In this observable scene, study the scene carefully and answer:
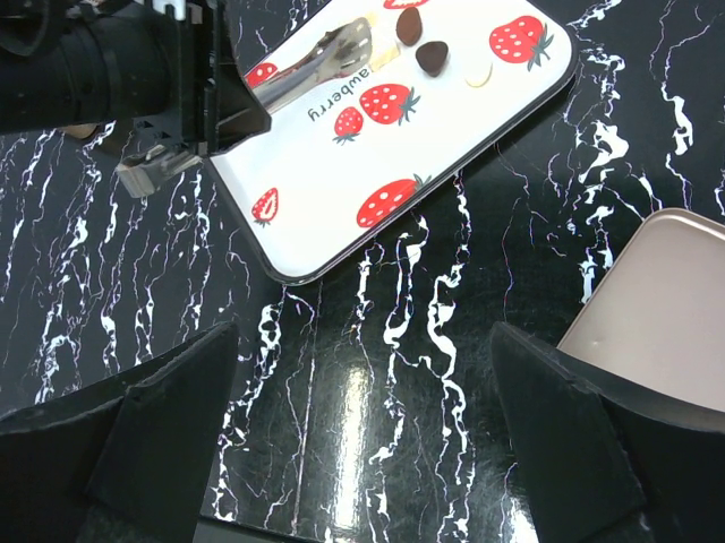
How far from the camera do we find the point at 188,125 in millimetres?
286

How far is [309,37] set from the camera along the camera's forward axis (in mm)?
498

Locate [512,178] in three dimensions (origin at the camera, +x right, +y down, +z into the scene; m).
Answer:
(0.129, -0.087, 0.391)

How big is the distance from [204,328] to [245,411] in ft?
0.328

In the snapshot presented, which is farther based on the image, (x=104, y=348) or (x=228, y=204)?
(x=104, y=348)

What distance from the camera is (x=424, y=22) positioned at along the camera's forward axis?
1.499 ft

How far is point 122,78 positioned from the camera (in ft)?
0.803

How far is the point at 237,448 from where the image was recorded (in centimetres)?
42.0

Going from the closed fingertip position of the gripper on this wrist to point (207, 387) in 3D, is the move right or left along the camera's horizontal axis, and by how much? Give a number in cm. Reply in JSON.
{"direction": "left", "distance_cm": 4.2}

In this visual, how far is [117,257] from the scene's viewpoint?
0.532 m

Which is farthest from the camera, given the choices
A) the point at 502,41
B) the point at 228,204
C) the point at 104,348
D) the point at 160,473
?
the point at 104,348

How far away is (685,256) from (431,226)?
0.652 ft

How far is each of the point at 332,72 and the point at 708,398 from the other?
404mm

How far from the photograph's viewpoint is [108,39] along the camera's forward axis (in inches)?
9.35

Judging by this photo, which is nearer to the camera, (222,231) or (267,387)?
(267,387)

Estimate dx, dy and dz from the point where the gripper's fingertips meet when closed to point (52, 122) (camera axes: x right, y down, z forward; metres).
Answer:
(-0.166, -0.101, 0.084)

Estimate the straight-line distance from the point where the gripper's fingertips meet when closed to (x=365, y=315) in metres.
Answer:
0.259

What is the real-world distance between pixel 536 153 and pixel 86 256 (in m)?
0.532

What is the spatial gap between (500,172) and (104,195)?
0.487 metres

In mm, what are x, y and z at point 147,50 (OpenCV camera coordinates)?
(-127, -132, 255)

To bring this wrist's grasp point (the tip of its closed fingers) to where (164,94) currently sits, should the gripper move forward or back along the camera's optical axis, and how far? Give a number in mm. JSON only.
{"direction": "forward", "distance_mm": 124}

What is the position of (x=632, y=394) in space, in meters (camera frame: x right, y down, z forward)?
(0.051, 0.023, 0.085)

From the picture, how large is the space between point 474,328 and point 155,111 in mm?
285

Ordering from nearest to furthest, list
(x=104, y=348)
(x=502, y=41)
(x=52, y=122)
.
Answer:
1. (x=52, y=122)
2. (x=502, y=41)
3. (x=104, y=348)

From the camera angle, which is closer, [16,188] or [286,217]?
[286,217]

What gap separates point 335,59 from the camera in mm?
411

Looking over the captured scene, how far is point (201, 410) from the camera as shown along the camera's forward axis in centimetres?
11.7
